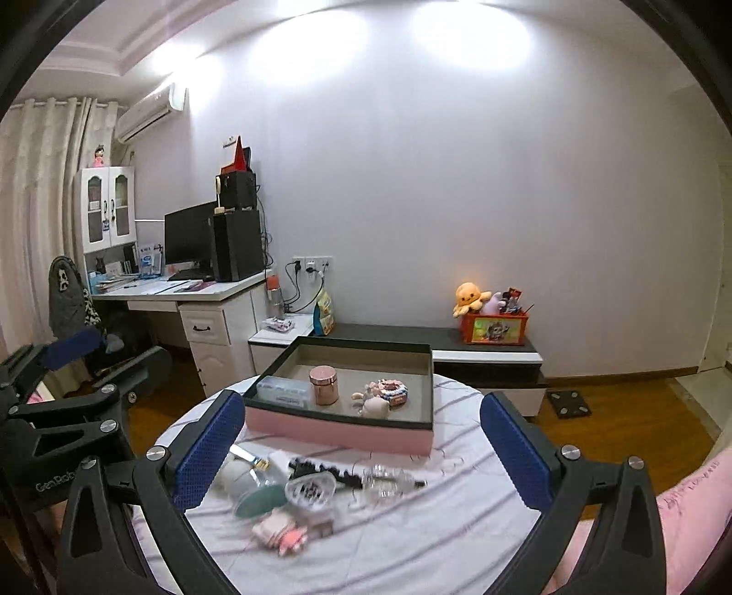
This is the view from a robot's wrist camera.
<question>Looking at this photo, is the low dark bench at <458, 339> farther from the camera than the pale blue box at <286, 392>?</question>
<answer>yes</answer>
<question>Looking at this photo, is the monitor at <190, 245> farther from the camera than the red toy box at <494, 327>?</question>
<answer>yes</answer>
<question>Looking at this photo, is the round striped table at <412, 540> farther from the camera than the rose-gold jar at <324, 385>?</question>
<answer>no</answer>
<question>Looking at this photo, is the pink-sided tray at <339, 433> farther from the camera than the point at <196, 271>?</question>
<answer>no</answer>
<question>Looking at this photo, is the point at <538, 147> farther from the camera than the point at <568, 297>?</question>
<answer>no</answer>
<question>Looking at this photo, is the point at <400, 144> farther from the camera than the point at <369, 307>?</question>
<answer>no</answer>
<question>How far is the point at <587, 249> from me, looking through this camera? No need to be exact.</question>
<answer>1.2 meters</answer>
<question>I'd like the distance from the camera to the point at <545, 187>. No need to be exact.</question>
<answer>1.2 meters</answer>
